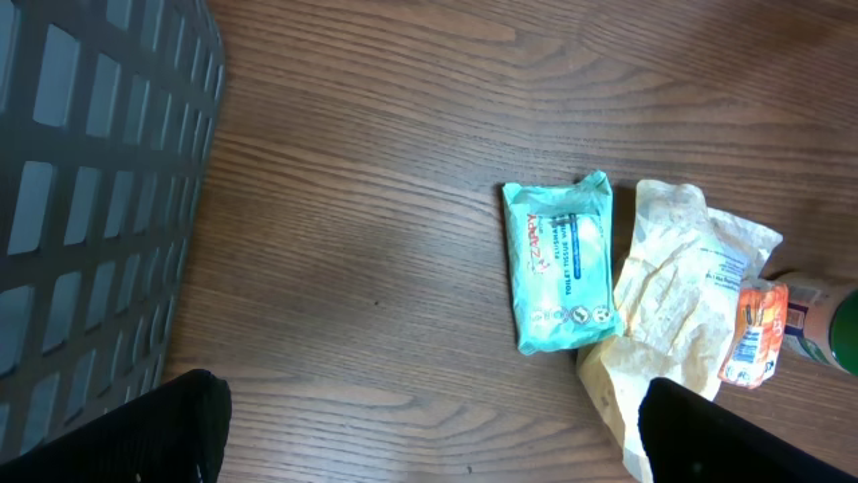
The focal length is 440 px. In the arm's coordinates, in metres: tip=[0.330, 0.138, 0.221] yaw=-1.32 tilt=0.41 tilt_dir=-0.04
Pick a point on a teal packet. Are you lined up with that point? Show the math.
Teal packet: pixel (558, 216)
Spot straight below the gripper: (393, 268)
Error right in the image ≈ 0.114 m
Error up in the image ≈ 0.039 m
Image right, in the arm's axes = (cos(yaw), sin(yaw)) = (cos(-1.32), sin(-1.32)) = (0.248, -0.969)
Image up, in the arm's axes = (-sin(yaw), cos(yaw)) = (0.969, 0.248)
Move = error right × image right + error up × image up = 0.114 × (0.248, -0.969) + 0.039 × (0.969, 0.248) = (0.066, -0.101) m
New position = tip + move = (0.330, 0.138) + (0.066, -0.101) = (0.396, 0.037) m
Length of the move = √(0.066² + (-0.101)²) = 0.121 m
Lined up (within 0.02 m)? 0.121 ≥ 0.02, so no
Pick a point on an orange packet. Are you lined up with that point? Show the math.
Orange packet: pixel (748, 364)
Spot straight below the gripper: (393, 268)
Error right in the image ≈ 0.254 m
Error up in the image ≈ -0.066 m
Image right, in the arm's axes = (cos(yaw), sin(yaw)) = (cos(-1.32), sin(-1.32)) = (0.248, -0.969)
Image up, in the arm's axes = (-sin(yaw), cos(yaw)) = (0.969, 0.248)
Move = error right × image right + error up × image up = 0.254 × (0.248, -0.969) + (-0.066) × (0.969, 0.248) = (-0.001, -0.262) m
New position = tip + move = (0.330, 0.138) + (-0.001, -0.262) = (0.329, -0.124) m
Length of the move = √((-0.001)² + (-0.262)²) = 0.262 m
Lined up (within 0.02 m)? 0.262 ≥ 0.02, so no
